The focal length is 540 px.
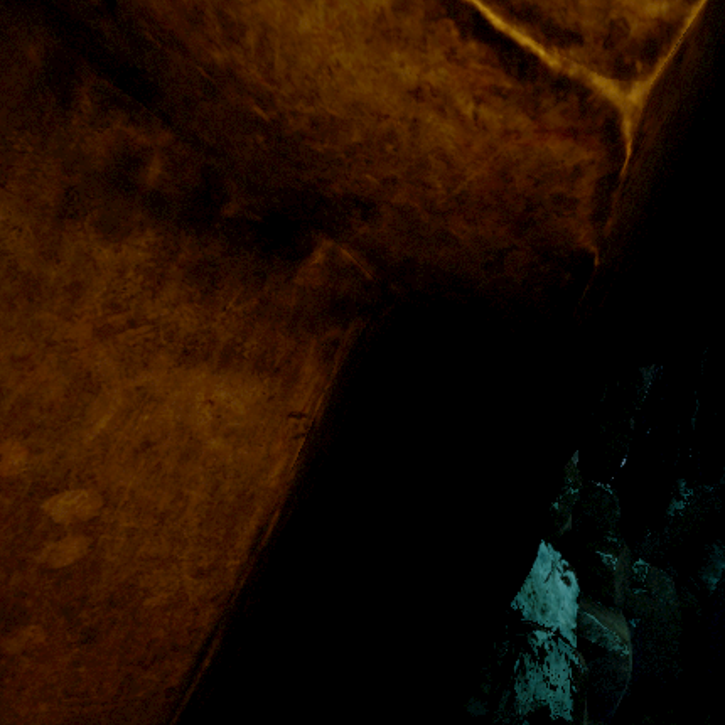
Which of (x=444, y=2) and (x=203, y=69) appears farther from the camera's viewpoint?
(x=203, y=69)

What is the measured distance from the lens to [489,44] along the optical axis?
1093 millimetres

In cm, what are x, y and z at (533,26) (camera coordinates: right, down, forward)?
(37, -73, 107)

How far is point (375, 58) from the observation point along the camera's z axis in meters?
1.18

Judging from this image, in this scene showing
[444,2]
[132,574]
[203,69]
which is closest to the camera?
[444,2]

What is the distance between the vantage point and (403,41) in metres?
1.13

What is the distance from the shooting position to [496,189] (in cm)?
145

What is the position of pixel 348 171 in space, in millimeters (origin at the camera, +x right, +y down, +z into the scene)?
(-37, -547, 1505)

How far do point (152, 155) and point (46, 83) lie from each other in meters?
0.32

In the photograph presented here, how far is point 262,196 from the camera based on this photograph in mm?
1709

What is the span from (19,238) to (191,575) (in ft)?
3.51

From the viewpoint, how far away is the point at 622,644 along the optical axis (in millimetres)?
9456

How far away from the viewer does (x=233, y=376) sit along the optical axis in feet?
5.62

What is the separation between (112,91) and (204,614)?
5.10 ft

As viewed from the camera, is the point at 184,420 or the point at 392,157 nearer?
the point at 392,157

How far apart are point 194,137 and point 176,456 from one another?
930 millimetres

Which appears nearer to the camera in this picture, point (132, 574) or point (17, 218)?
point (17, 218)

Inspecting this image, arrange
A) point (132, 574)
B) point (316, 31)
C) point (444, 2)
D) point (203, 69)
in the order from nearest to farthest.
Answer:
1. point (444, 2)
2. point (316, 31)
3. point (203, 69)
4. point (132, 574)

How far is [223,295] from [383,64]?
0.83 metres

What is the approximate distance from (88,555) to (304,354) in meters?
0.80

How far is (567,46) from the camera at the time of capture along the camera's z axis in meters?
1.09

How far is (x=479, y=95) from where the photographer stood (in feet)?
3.92

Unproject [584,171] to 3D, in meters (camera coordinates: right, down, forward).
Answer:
(0.58, -0.50, 1.32)
